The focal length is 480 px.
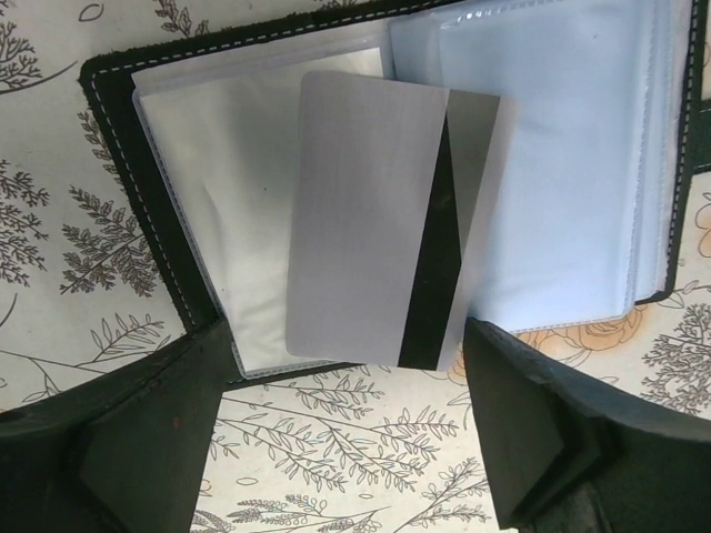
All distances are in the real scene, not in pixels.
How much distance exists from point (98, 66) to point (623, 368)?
0.194 metres

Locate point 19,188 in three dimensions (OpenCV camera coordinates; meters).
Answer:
(-0.093, -0.022, 0.131)

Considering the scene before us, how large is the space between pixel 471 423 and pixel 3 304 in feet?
0.532

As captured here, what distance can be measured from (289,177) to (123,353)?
81mm

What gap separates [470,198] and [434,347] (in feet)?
0.161

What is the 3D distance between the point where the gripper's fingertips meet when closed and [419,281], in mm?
27

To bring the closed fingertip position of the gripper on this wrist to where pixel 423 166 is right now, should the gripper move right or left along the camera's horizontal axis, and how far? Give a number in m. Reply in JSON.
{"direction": "right", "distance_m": 0.020}

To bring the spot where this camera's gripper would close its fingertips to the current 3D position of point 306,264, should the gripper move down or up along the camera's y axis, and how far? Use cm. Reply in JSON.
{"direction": "up", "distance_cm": 2.1}

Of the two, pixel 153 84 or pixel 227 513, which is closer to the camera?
pixel 153 84

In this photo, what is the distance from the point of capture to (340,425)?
17.4 centimetres

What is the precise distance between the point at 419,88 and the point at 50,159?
10.0cm

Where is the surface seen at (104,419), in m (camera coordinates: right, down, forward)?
(-0.039, 0.024, 0.073)

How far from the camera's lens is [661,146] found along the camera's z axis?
130mm

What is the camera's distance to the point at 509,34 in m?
0.116

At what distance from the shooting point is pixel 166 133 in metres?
0.127

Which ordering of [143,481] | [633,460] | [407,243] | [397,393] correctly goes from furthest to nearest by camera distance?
[397,393]
[407,243]
[143,481]
[633,460]

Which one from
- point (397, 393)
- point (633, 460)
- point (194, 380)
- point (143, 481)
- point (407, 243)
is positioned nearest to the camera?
point (633, 460)

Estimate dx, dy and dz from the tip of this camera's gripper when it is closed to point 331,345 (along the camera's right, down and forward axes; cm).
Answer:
(-0.6, 0.5, 0.3)

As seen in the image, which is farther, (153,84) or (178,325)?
(178,325)

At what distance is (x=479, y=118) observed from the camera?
0.399ft

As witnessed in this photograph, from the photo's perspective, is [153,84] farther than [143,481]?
Yes

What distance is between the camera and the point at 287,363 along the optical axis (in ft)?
0.527

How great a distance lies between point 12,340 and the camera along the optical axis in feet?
0.490

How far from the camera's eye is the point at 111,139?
0.418 ft

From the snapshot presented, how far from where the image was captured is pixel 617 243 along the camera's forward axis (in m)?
0.140

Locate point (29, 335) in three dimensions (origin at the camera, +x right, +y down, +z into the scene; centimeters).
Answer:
(-10.3, 2.2, 14.9)

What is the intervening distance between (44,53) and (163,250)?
0.057 metres
